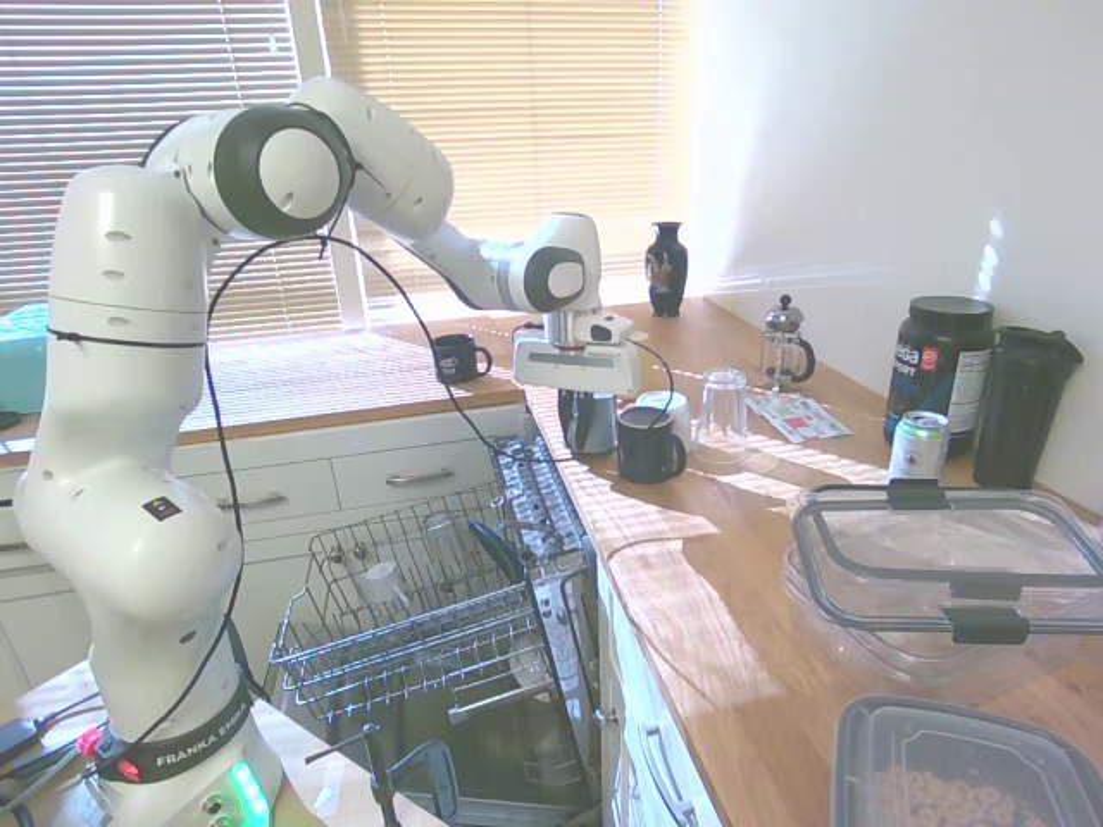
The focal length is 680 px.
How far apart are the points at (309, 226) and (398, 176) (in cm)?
14.1
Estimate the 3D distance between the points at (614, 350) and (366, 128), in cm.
44.9
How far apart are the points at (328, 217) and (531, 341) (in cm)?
48.0
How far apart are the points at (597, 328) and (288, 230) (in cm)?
48.2
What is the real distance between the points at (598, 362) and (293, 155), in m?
0.542
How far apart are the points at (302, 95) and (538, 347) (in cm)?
49.0
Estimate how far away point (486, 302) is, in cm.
92.3
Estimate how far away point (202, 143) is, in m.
0.542
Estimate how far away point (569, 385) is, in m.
1.012
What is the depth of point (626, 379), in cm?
96.1
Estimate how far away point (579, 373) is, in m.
0.997
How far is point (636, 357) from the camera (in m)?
0.975
